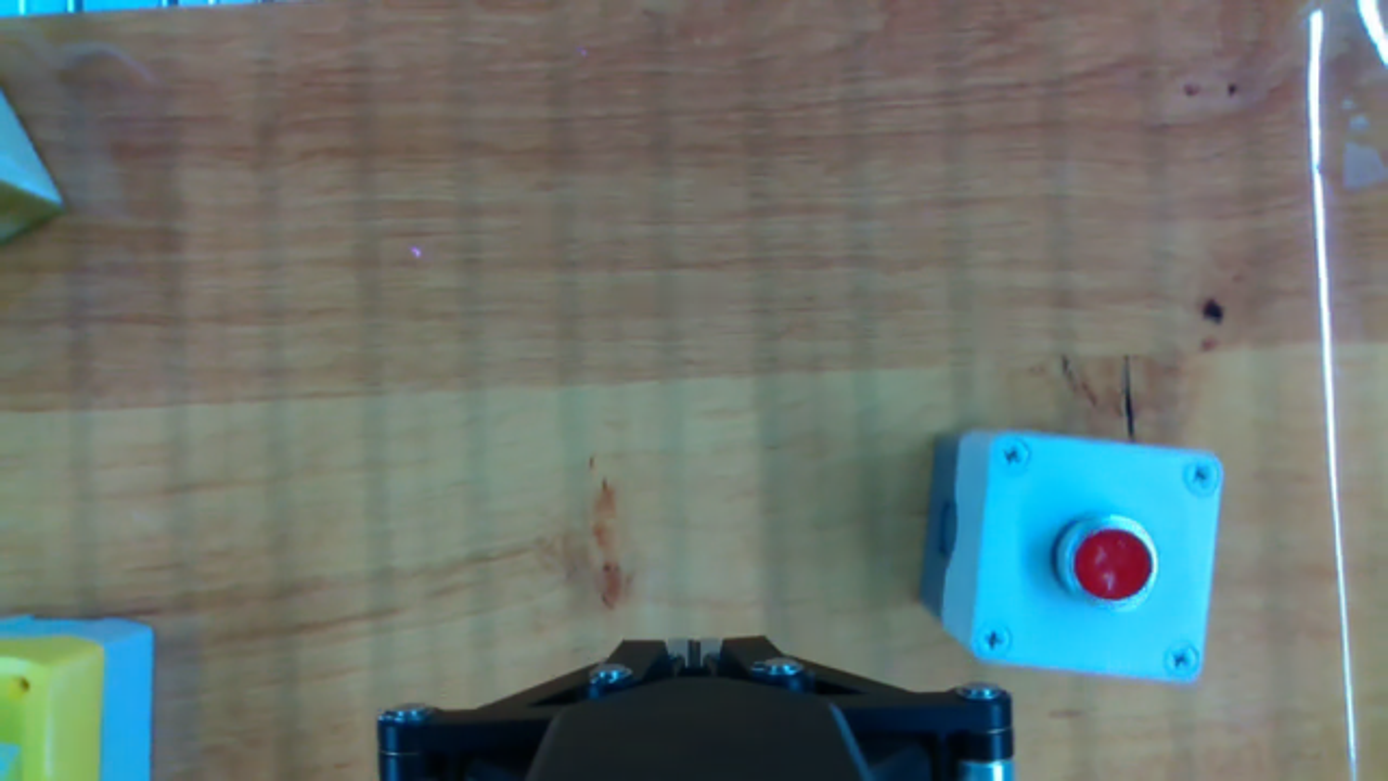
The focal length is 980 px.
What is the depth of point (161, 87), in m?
0.40
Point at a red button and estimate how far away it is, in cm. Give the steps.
Location: (1111, 554)
Edge pixels: (1074, 565), (1152, 565)
Size in pixels = 1152 - 1074 = 78 px
Actual size ≈ 2.4 cm
Depth = focal length × actual size / size in pixels = 980 × 2.4 / 78 = 30.2 cm
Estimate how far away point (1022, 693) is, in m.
0.40
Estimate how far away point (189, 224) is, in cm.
40.1
